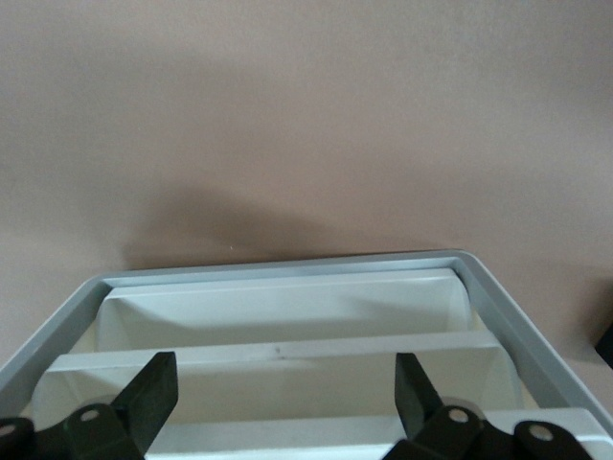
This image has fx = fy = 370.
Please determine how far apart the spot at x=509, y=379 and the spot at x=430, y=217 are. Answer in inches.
4.5 in
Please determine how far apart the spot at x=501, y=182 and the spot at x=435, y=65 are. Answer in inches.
3.5 in
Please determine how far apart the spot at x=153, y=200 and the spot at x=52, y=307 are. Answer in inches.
5.6 in
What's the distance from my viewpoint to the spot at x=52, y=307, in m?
0.309 m
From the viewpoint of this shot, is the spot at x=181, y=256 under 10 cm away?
nope
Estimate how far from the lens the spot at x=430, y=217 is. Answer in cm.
26.1 cm
